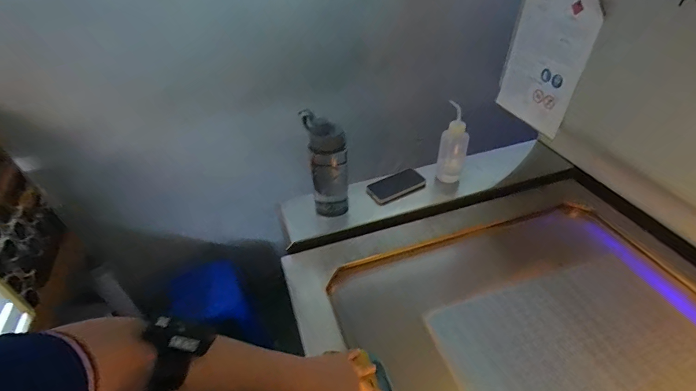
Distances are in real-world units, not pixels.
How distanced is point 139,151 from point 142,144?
38 millimetres

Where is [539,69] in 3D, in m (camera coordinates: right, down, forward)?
(0.430, -0.284, 0.777)

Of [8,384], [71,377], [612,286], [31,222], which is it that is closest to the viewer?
[8,384]

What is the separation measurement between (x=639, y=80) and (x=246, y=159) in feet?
4.380

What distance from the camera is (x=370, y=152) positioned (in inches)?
59.33

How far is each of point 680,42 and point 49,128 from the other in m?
1.580

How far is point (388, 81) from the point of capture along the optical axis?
1380 mm

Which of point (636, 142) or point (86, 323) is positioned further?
point (636, 142)

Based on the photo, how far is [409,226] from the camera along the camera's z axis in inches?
34.84

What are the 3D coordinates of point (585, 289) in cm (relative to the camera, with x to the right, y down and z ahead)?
(50.7, 20.0, 73.8)

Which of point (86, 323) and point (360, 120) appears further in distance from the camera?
point (360, 120)

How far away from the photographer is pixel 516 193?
945mm

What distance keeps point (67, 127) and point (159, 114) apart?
253 millimetres

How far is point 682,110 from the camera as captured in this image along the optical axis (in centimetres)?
71.2

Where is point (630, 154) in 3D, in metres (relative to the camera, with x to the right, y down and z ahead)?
(0.647, -0.095, 0.793)

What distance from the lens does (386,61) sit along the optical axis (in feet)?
4.251

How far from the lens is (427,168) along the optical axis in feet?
3.259

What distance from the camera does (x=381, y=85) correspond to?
1367 mm

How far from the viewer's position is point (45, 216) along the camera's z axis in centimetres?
111.4

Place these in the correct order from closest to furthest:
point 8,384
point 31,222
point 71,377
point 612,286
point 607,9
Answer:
point 8,384
point 71,377
point 607,9
point 612,286
point 31,222

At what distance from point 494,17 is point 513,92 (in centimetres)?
67.3

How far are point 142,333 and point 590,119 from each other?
0.930 meters

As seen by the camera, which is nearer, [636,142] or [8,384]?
[8,384]
